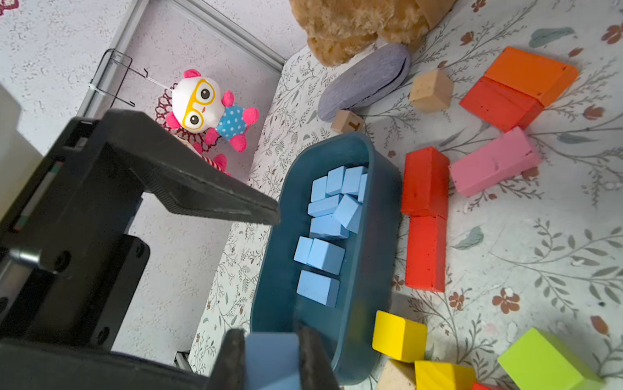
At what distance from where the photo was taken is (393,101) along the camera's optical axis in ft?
1.368

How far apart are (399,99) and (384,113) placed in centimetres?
2.4

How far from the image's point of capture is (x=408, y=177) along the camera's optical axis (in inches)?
12.49

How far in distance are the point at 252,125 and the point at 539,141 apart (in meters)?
0.642

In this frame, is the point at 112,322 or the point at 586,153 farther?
the point at 586,153

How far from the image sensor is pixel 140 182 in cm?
14.3

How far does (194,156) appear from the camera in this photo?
0.132m

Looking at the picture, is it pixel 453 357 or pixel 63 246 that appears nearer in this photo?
pixel 63 246

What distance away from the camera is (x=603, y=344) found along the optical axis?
0.209 m

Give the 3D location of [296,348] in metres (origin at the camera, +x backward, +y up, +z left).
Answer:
(-0.084, -0.038, 0.005)

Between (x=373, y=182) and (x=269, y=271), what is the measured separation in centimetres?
18.4

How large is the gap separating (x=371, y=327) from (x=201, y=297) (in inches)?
22.62

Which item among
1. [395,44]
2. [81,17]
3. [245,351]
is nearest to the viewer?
[245,351]

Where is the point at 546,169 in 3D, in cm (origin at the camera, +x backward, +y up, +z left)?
(-25.7, 1.9, -17.5)

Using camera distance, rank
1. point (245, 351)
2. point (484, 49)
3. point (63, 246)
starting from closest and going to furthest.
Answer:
point (245, 351)
point (63, 246)
point (484, 49)

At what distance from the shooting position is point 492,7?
13.53 inches

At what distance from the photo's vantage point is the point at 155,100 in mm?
665

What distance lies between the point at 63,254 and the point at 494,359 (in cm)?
27.5

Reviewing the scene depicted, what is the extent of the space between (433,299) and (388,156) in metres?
0.162

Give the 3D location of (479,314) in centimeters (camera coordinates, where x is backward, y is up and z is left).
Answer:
(-26.1, -8.4, -12.6)

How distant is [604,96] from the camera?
0.802ft

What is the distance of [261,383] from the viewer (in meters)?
0.078

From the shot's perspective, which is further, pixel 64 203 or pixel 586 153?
pixel 586 153
